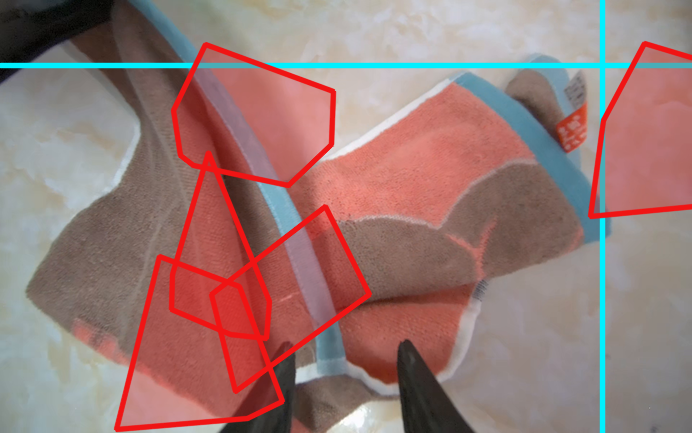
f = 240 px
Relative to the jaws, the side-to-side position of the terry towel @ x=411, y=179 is four centimetres to the right.
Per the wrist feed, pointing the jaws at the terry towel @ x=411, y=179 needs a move up.
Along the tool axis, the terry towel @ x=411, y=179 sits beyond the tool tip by seven centimetres.
